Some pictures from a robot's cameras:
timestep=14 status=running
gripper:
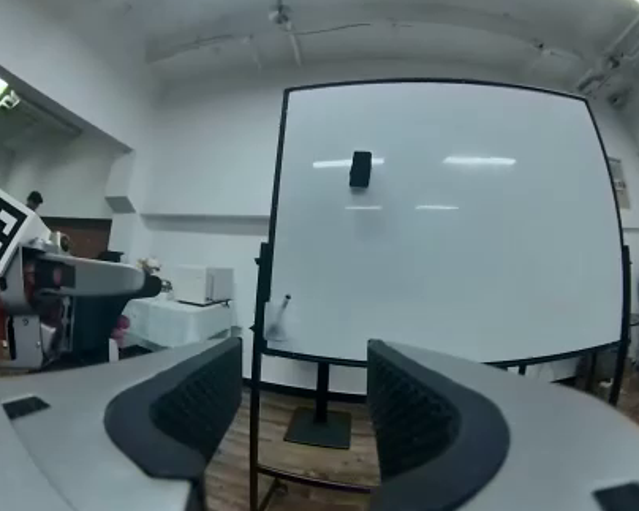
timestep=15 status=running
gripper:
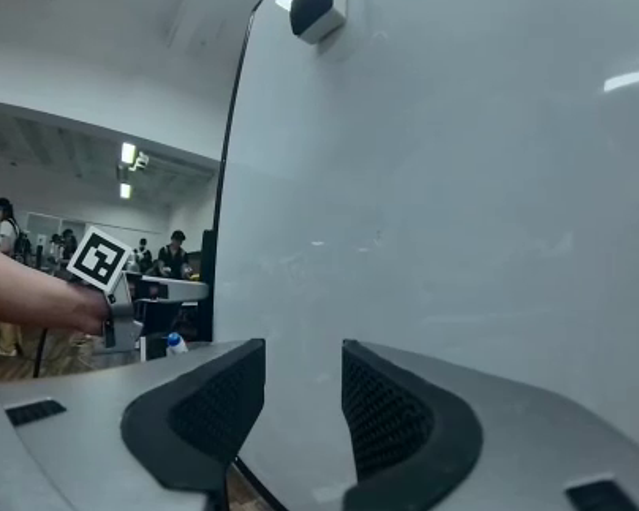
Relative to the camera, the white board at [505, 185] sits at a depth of 0.11 m.
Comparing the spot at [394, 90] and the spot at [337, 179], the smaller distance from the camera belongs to the spot at [394, 90].
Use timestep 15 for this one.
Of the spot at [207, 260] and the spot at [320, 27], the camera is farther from the spot at [207, 260].
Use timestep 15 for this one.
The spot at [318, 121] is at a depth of 0.22 m.
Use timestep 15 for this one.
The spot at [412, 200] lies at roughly 0.15 m from the camera.
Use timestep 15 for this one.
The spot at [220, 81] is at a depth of 2.12 m.
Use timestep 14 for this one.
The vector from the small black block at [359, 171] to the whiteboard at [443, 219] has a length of 0.27 m.
